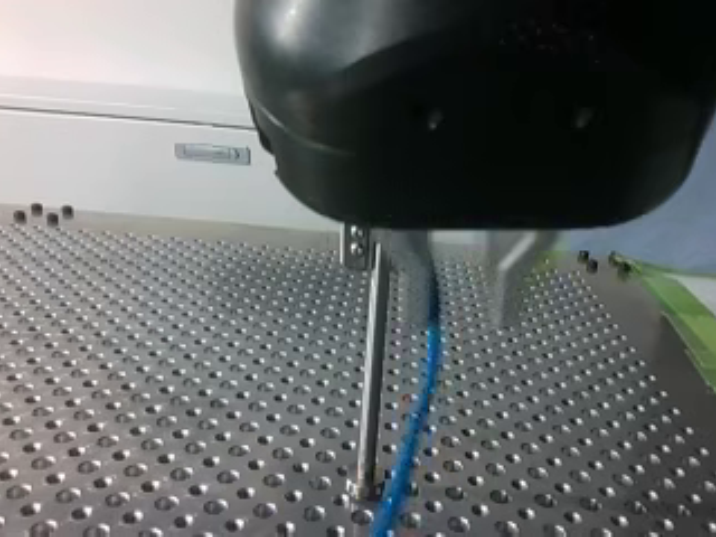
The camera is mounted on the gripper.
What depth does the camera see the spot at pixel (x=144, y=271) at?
The spot at pixel (x=144, y=271) has a depth from the camera of 536 mm.

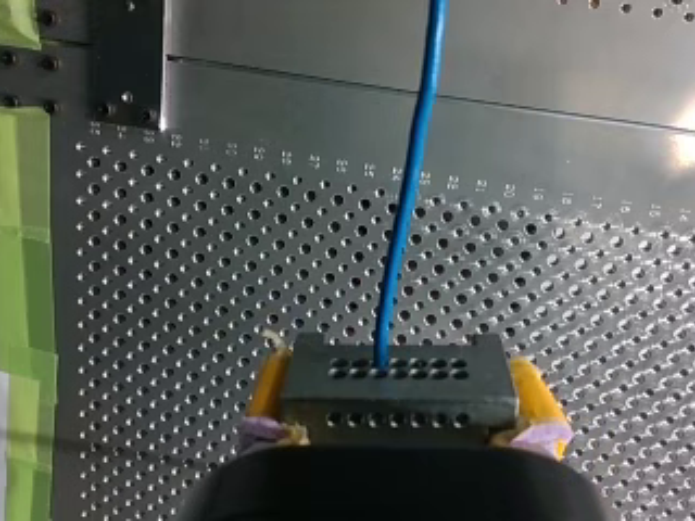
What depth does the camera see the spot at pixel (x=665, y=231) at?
The spot at pixel (x=665, y=231) has a depth from the camera of 444 mm.

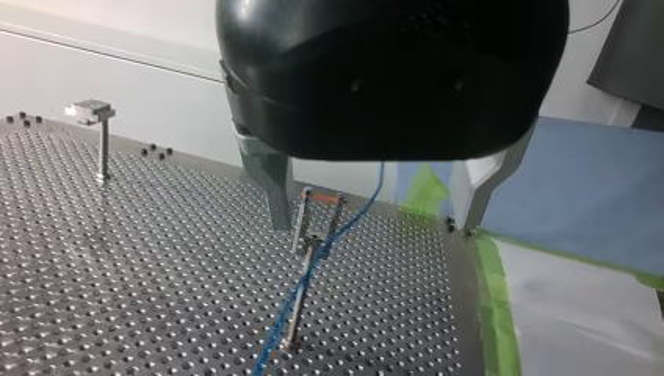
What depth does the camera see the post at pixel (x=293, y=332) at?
The post at pixel (x=293, y=332) has a depth from the camera of 461 mm.

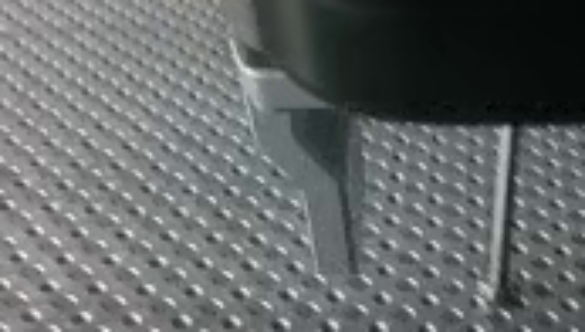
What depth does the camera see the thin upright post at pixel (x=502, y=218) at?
The thin upright post at pixel (x=502, y=218) has a depth from the camera of 411 mm.

